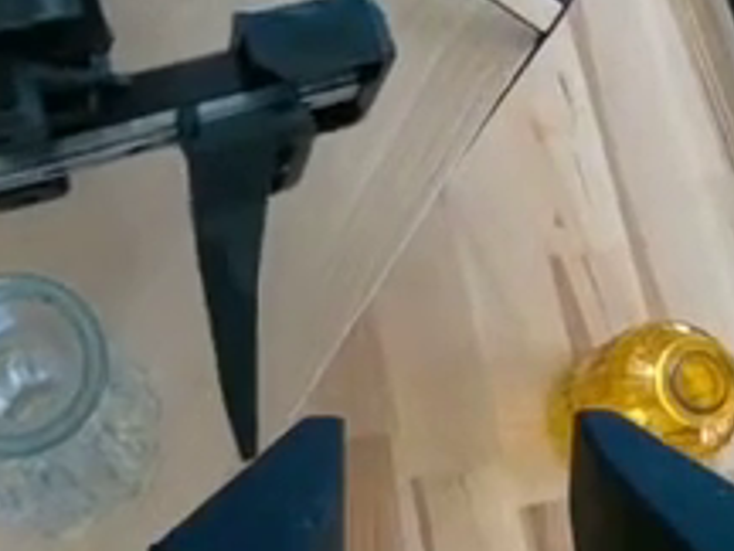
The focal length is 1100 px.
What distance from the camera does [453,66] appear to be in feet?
1.272

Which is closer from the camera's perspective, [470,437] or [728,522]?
[728,522]

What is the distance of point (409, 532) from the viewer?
48.6 centimetres

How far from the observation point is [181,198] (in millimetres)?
355

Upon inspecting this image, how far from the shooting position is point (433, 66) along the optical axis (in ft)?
1.267

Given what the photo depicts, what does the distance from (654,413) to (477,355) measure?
4.10 inches

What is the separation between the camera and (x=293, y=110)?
244 millimetres

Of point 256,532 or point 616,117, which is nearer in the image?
point 256,532

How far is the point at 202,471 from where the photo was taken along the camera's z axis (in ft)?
1.090

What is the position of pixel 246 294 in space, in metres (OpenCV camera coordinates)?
(-0.027, 0.004, 0.251)

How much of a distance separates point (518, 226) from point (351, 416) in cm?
12.5

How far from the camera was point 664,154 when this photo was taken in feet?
1.849

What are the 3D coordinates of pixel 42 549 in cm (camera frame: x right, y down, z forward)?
(-9.4, 7.9, 31.7)

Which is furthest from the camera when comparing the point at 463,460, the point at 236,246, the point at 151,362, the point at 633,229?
the point at 633,229

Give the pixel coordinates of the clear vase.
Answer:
[25, 389]

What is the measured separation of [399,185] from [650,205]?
0.225 m

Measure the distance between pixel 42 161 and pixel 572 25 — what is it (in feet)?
1.268

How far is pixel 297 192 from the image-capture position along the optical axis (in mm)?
363
